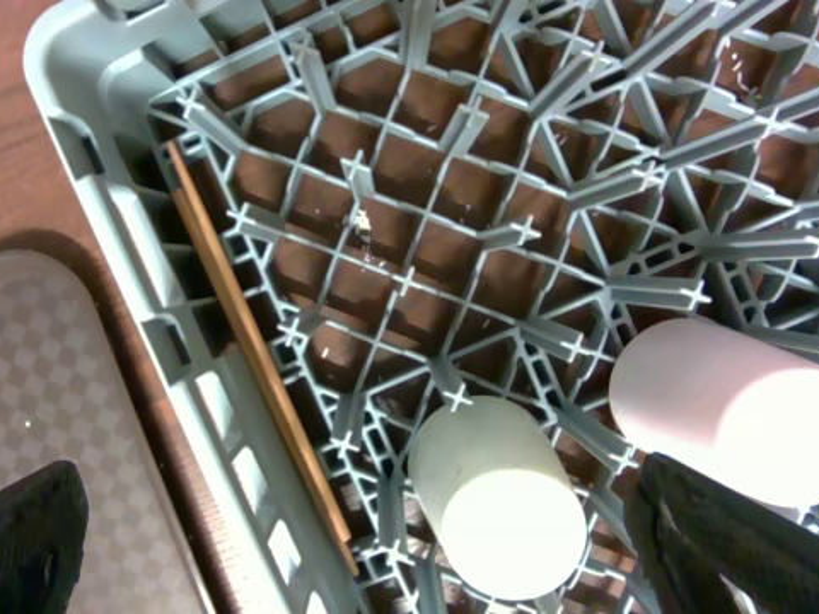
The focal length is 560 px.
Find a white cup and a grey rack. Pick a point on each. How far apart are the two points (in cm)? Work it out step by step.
White cup: pixel (487, 474), depth ≈ 22.1 cm
Grey rack: pixel (746, 249), depth ≈ 27.1 cm
Offset across the image ≈ 17.0 cm
Depth offset = 27.1 - 22.1 = 5.0 cm
Distance = sqrt(offset across the image^2 + depth offset^2) = sqrt(17.0^2 + 5.0^2) = 17.7 cm
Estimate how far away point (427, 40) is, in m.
0.280
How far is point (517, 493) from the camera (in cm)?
21.9
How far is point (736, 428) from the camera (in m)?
0.213
